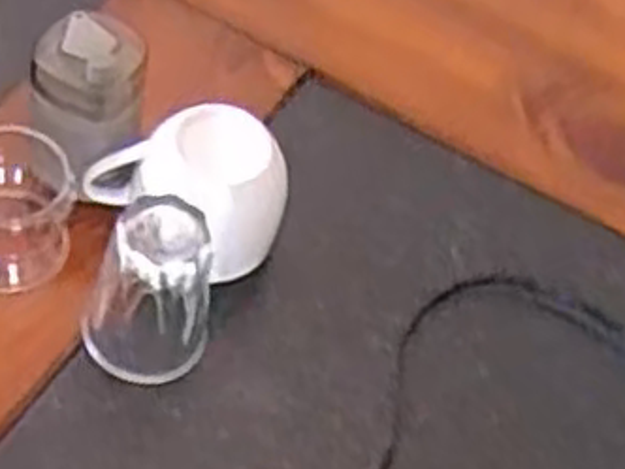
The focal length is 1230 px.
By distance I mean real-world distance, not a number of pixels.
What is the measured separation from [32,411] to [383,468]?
6.38 inches

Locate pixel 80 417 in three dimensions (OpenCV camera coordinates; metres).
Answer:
(-0.107, 0.085, 0.569)

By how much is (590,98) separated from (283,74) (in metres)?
0.181

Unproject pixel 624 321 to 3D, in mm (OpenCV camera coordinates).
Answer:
(152, 42, 658)

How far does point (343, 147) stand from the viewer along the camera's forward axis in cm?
69.9

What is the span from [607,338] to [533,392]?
2.12 inches

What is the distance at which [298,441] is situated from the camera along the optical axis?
58.1 centimetres

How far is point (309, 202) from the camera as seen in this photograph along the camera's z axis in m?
0.666

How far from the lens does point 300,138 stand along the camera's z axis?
693 mm

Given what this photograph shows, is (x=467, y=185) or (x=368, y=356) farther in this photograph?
(x=467, y=185)

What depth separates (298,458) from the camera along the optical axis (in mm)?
577

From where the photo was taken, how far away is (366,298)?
0.636 metres

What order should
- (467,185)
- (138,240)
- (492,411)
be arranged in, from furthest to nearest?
(467,185) → (492,411) → (138,240)

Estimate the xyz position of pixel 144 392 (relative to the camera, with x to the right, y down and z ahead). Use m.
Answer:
(-0.079, 0.074, 0.581)

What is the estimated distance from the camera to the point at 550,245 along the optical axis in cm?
68.1

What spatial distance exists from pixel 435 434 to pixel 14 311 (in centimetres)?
21.1

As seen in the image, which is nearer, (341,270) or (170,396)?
(170,396)

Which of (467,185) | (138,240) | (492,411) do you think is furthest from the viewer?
(467,185)

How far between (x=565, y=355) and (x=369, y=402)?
10.5 centimetres

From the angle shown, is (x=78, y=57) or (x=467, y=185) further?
(x=467, y=185)

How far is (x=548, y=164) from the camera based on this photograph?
71.2 centimetres

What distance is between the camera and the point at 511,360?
2.081 feet

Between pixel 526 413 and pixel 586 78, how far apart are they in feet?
0.813
